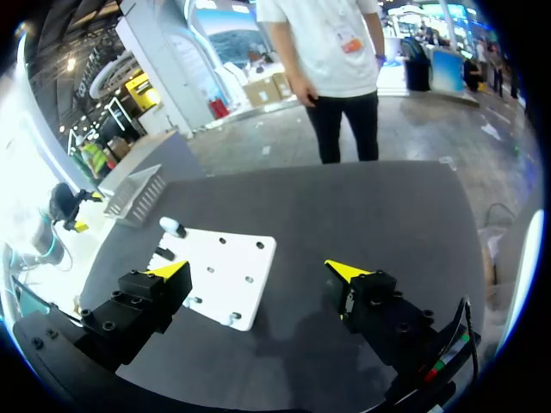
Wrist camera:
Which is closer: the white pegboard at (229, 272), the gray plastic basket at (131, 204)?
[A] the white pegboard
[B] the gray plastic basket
A

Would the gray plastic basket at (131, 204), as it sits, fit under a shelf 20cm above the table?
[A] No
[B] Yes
B

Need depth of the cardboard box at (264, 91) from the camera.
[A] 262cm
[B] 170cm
A

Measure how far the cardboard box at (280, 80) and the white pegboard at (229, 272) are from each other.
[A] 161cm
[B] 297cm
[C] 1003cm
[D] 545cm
B

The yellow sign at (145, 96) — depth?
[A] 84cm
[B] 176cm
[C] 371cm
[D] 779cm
C

